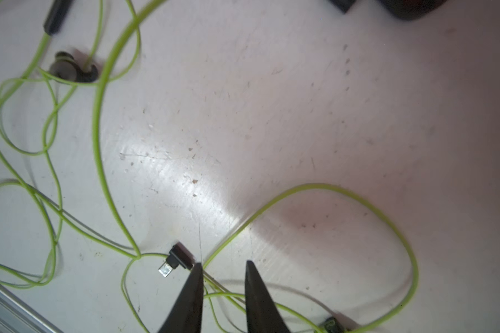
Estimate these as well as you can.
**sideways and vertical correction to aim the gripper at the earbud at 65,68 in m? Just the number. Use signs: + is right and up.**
(-0.10, 0.09)

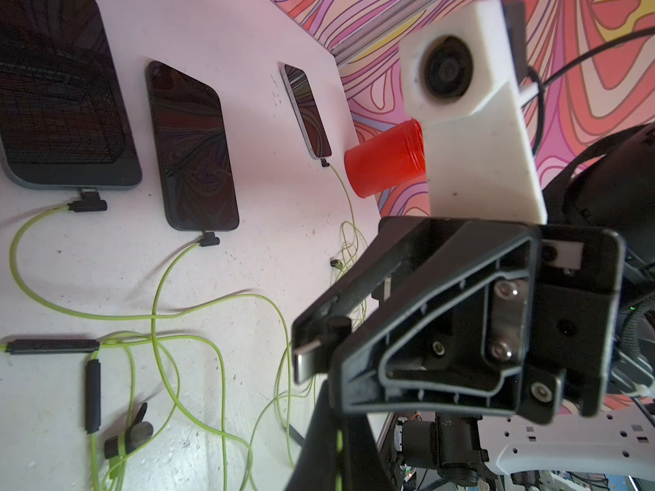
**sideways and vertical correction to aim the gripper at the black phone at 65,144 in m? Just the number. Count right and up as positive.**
(-0.18, 0.06)

